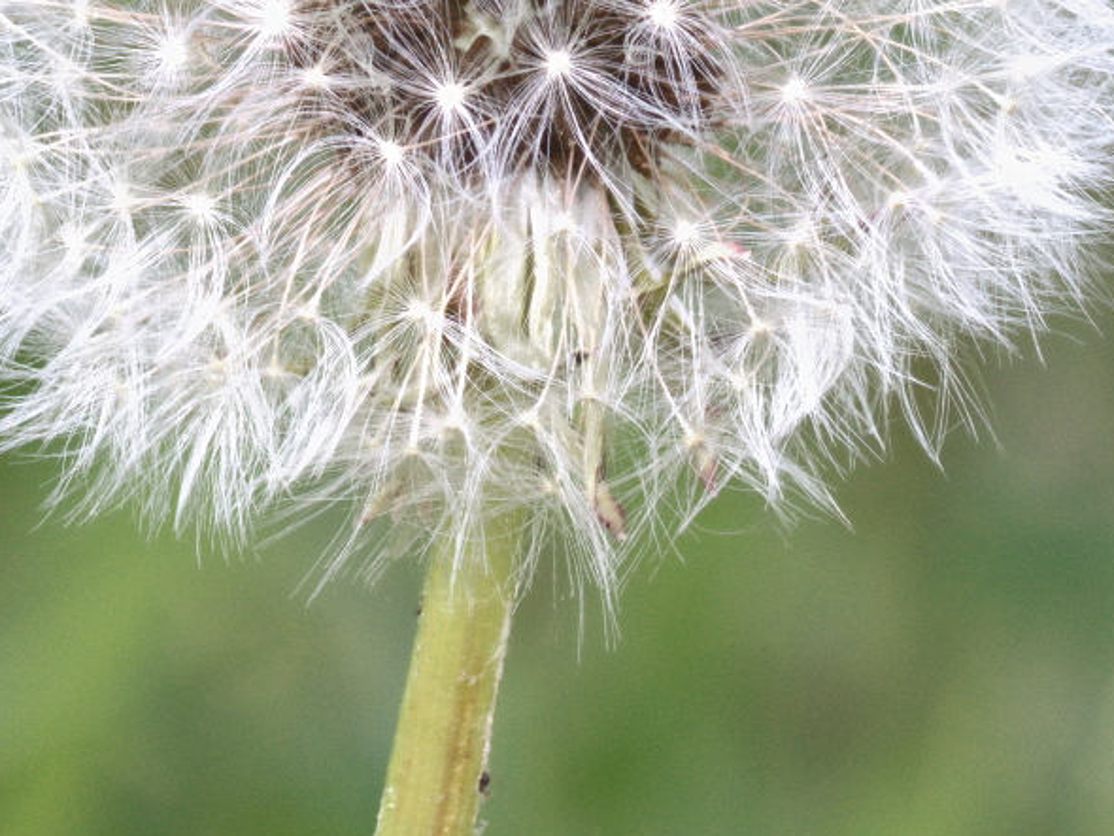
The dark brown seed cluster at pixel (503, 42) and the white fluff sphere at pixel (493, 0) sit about 0.2 cm from each other.
